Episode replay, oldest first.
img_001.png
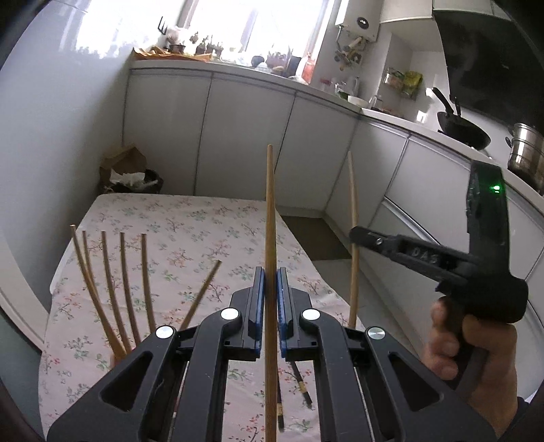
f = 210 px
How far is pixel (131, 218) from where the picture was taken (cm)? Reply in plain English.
From the viewpoint of this photo, pixel (131, 218) is 45.0 cm away.
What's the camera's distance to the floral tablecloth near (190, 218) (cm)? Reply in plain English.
The floral tablecloth near (190, 218) is at a depth of 52.4 cm.
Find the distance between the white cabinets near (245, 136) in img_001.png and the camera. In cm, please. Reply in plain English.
Seen from the camera, the white cabinets near (245, 136) in img_001.png lies at a depth of 92.9 cm.
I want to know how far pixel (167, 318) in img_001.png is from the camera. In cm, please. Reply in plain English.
Looking through the camera, pixel (167, 318) in img_001.png is about 28.7 cm away.
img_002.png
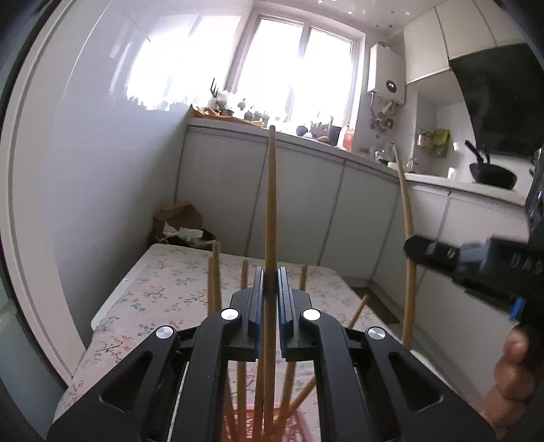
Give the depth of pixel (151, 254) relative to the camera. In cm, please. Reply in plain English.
Pixel (151, 254) has a depth from the camera of 49.5 cm.
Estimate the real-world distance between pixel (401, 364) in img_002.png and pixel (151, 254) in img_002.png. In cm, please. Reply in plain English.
A straight line from pixel (401, 364) in img_002.png to pixel (151, 254) in img_002.png would be 57.9 cm long.
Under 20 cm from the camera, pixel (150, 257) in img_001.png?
no
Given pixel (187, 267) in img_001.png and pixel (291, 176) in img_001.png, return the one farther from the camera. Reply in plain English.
Looking at pixel (187, 267) in img_001.png and pixel (291, 176) in img_001.png, the one further back is pixel (291, 176) in img_001.png.
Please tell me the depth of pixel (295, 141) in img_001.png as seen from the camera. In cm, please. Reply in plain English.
The range from the camera to pixel (295, 141) in img_001.png is 101.2 cm.
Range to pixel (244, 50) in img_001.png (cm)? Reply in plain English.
Looking through the camera, pixel (244, 50) in img_001.png is about 114.7 cm away.
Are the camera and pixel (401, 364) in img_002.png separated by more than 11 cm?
no
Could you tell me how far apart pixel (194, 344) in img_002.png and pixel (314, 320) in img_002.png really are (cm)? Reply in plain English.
The distance separating pixel (194, 344) in img_002.png and pixel (314, 320) in img_002.png is roughly 4.6 cm.
